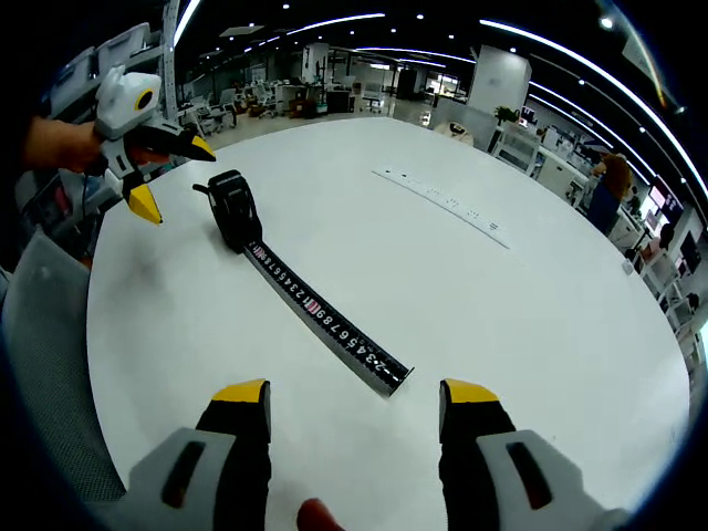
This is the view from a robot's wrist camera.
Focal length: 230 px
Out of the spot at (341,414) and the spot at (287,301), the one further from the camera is the spot at (287,301).
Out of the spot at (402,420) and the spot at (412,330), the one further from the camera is the spot at (412,330).
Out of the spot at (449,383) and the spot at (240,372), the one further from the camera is the spot at (240,372).
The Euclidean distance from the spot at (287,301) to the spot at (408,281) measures 12.9 centimeters.
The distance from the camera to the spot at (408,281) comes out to 25.0 centimeters.
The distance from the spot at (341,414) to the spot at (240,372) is 9.0 centimeters.
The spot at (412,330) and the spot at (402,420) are 8.5 centimeters apart.
